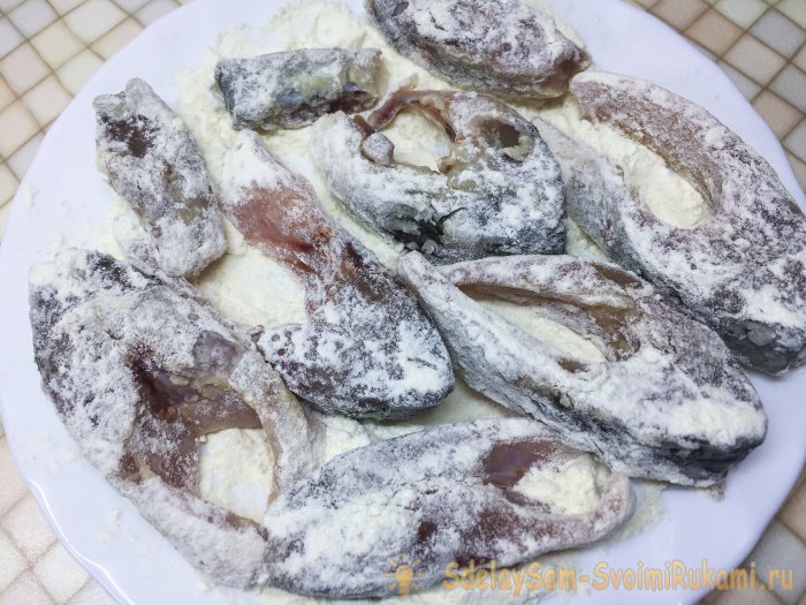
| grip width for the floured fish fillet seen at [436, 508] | 41 millimeters |
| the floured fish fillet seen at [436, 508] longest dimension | 100 millimeters |
